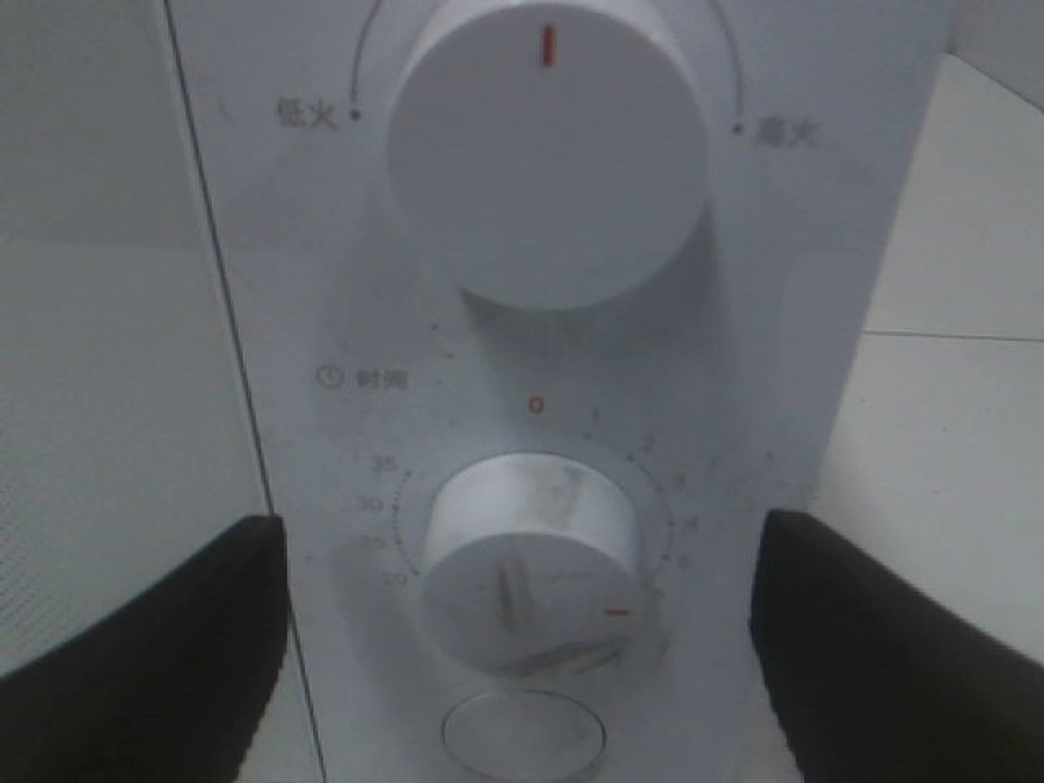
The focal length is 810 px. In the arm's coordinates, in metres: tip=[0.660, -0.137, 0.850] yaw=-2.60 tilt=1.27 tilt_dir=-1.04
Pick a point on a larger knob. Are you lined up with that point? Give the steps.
Larger knob: pixel (550, 155)
Going straight down, the gripper lands at: (520, 597)
Gap right in the picture ~ -0.002 m
Gap up in the picture ~ 0.010 m
Picture right, in the arm's axes = (cos(yaw), sin(yaw)) = (cos(-2.60), sin(-2.60)) = (-0.857, -0.516)
Picture up, in the arm's axes = (-sin(yaw), cos(yaw)) = (0.516, -0.857)
Move = gap right * picture right + gap up * picture up = -0.002 * (-0.857, -0.516) + 0.010 * (0.516, -0.857) = (0.007, -0.008) m
Target = tip + move = (0.660, -0.137) + (0.007, -0.008) = (0.667, -0.145) m
Distance to move = sqrt(0.007**2 + (-0.008)**2) = 0.011 m
Lined up (within 0.02 m)? 0.011 < 0.02, so yes
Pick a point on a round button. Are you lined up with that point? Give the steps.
Round button: pixel (522, 733)
Going straight down, the gripper lands at: (520, 597)
Gap right in the picture ~ 0.006 m
Gap up in the picture ~ 0.015 m, ignoring height (the point only appears below the landing spot because of the viewpoint)
Picture right, in the arm's axes = (cos(yaw), sin(yaw)) = (cos(-2.60), sin(-2.60)) = (-0.857, -0.516)
Picture up, in the arm's axes = (-sin(yaw), cos(yaw)) = (0.516, -0.857)
Move = gap right * picture right + gap up * picture up = 0.006 * (-0.857, -0.516) + 0.015 * (0.516, -0.857) = (0.003, -0.016) m
Target = tip + move = (0.660, -0.137) + (0.003, -0.016) = (0.663, -0.153) m
Distance to move = sqrt(0.003**2 + (-0.016)**2) = 0.016 m
Lined up (within 0.02 m)? 0.016 < 0.02, so yes
